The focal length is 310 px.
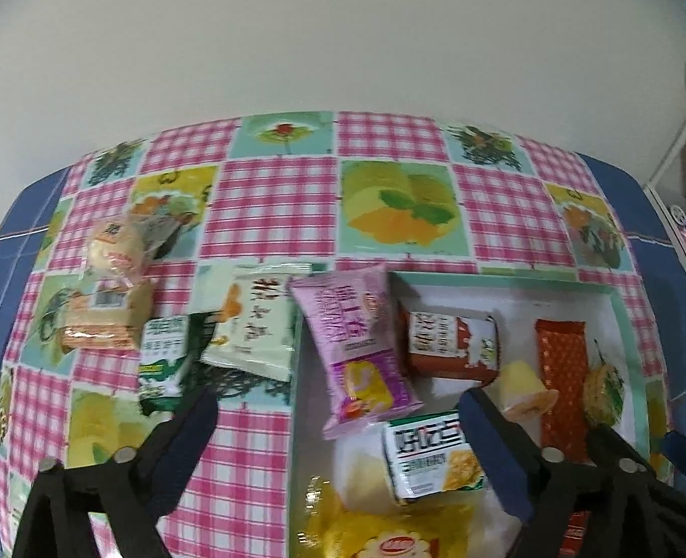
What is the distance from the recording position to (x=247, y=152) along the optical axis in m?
0.315

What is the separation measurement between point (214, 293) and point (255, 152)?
6.67 inches

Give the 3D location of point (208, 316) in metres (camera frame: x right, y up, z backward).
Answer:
(-0.103, -0.027, -0.222)

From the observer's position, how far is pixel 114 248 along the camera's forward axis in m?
0.210

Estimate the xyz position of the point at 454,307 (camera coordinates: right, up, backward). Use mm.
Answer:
(87, -21, -230)

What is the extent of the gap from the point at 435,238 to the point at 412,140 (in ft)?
0.455

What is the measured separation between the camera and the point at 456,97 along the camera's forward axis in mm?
325

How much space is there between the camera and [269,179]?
0.296m

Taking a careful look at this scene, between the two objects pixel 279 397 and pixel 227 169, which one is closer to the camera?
pixel 279 397

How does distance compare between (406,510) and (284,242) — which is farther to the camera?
(284,242)

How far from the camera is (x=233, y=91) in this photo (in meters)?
0.318

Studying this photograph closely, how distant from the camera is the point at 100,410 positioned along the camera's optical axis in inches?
7.29

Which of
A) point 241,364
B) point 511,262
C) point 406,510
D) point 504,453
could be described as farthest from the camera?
point 511,262

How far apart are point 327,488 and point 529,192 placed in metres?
0.344

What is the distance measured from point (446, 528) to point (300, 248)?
0.770ft

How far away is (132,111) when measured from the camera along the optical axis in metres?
0.311

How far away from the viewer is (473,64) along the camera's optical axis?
0.286 meters

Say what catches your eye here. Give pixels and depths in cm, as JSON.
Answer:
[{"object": "pale pack", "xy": [251, 331], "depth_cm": 20.6}, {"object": "white-and-green cracker pack", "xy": [431, 456], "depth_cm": 15.4}, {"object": "yellow bread packet", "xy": [378, 552], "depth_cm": 11.2}, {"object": "purple packet", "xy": [358, 351], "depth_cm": 17.2}, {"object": "small green pack", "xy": [161, 361], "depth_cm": 18.5}]
